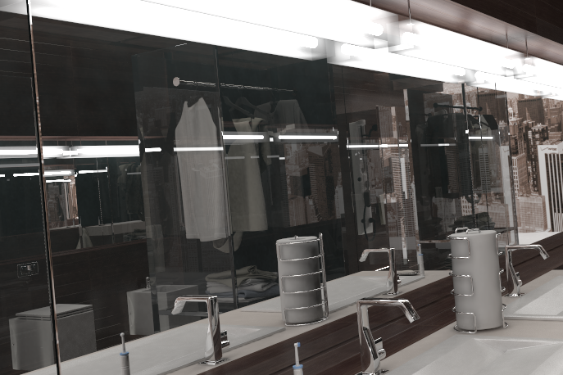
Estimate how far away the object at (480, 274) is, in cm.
191.6
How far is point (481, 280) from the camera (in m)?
1.856
